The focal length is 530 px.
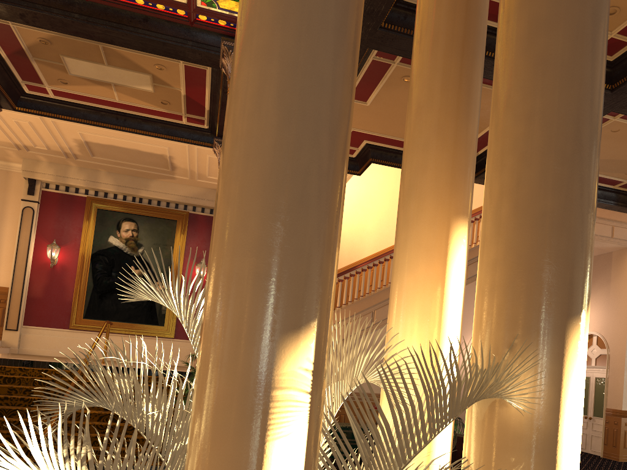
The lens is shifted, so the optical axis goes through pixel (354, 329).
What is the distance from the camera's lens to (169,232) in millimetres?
14300

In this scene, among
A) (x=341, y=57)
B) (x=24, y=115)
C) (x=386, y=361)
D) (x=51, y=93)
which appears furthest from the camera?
(x=24, y=115)

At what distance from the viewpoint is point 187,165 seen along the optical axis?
497 inches

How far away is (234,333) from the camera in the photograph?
4.27ft

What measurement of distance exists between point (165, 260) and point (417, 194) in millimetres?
13070

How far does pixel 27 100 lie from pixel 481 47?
9.84m

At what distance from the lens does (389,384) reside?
1.68 metres

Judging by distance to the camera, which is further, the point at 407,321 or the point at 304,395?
the point at 407,321

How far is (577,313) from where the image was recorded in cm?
156

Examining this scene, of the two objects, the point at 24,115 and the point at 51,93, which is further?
the point at 24,115

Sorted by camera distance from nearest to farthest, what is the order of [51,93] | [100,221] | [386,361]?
[386,361] → [51,93] → [100,221]

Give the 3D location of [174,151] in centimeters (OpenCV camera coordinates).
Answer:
(-408, -396, 1182)

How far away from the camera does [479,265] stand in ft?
5.64

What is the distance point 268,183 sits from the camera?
132cm

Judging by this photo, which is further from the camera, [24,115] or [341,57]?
[24,115]

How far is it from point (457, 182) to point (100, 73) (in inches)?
328

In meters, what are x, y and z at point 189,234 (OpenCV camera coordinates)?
(-4.55, -2.59, 14.47)

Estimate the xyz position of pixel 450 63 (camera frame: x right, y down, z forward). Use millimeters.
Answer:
(416, -1208, 2412)

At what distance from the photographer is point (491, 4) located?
618cm

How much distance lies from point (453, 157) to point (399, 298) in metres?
0.67

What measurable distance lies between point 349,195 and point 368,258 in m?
1.99

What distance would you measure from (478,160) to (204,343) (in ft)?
33.2

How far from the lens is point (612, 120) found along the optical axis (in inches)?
337
